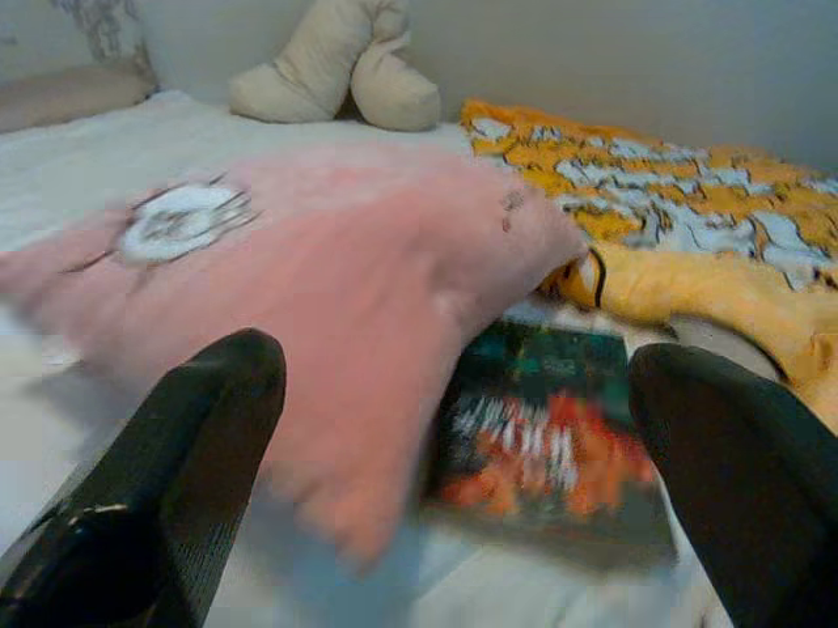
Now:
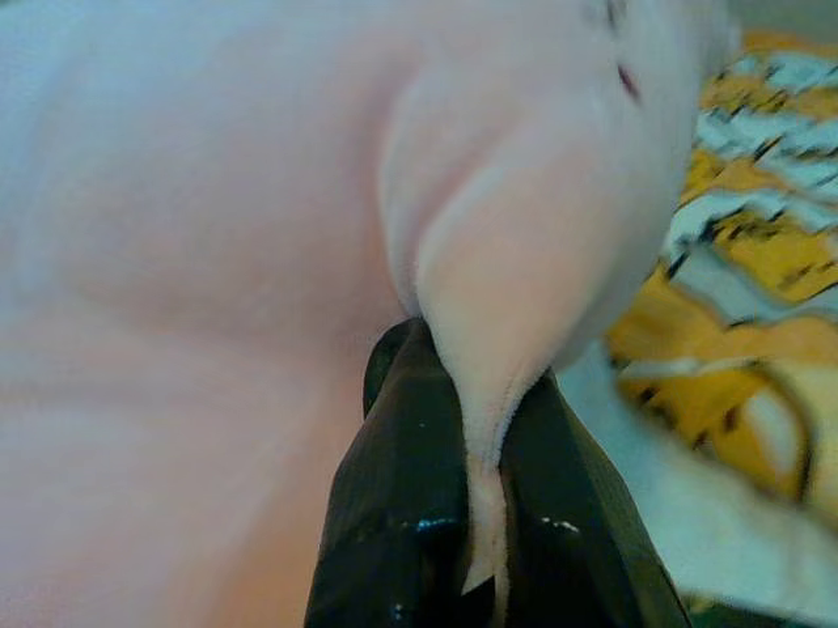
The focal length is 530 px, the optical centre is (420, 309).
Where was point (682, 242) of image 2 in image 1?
hidden
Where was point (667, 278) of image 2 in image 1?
hidden
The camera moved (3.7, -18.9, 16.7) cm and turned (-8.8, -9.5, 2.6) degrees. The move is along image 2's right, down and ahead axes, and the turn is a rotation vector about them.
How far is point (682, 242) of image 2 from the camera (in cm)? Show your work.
In image 1: hidden, so can't triangulate
Estimated depth ~ 43.3 cm
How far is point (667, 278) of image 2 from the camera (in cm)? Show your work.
In image 1: hidden, so can't triangulate
Estimated depth ~ 39.9 cm
